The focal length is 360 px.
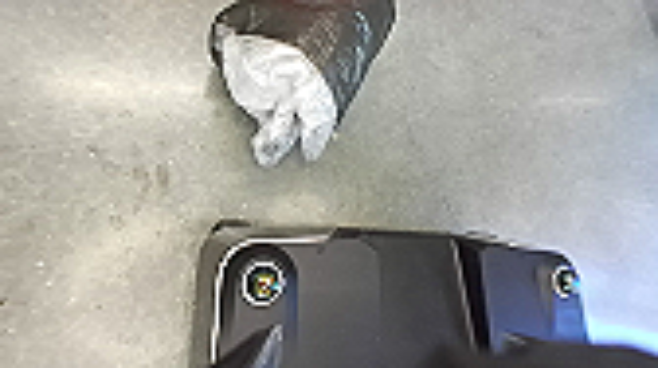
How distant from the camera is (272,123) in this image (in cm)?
62.7

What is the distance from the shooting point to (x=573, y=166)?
3.842ft

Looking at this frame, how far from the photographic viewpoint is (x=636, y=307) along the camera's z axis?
1189mm

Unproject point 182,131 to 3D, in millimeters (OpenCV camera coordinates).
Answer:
(-304, -109, 736)

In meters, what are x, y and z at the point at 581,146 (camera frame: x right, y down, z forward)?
(0.851, -0.125, 1.197)

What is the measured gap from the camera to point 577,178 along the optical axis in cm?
117.0

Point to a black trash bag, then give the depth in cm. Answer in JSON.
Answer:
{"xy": [358, 48], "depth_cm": 63.4}

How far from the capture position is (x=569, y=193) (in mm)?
1146

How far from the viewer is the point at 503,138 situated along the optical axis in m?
1.070

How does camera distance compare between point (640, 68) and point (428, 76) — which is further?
point (640, 68)

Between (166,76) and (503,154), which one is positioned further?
(503,154)

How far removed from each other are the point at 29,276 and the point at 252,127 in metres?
0.488

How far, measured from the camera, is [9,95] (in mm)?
650

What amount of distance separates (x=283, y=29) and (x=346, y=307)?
0.434 metres

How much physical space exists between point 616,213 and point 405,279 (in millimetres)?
1068

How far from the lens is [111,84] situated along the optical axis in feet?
2.308

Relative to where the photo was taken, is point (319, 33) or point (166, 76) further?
point (166, 76)

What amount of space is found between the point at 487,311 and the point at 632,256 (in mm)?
1010
